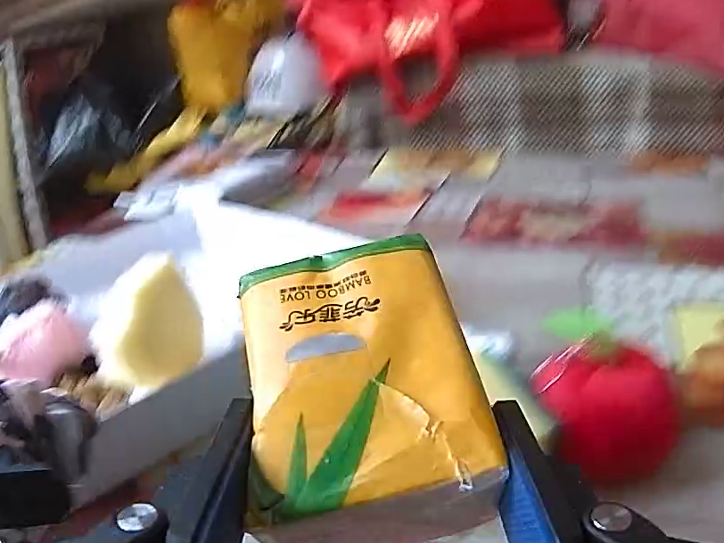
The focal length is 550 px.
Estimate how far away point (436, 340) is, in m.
0.116
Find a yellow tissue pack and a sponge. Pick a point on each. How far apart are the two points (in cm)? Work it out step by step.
Yellow tissue pack: pixel (373, 420), depth ≈ 10.4 cm
Sponge: pixel (145, 335), depth ≈ 23.5 cm
Difference in the image plane ≈ 10.4 cm
Depth difference = 23.5 - 10.4 = 13.1 cm
Straight-line distance = √(difference in the image plane² + depth difference²) = √(10.4² + 13.1²) = 16.7 cm
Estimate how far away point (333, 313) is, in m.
0.123
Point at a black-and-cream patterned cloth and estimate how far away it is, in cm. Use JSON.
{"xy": [596, 102], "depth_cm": 71.9}
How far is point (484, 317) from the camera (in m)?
0.342
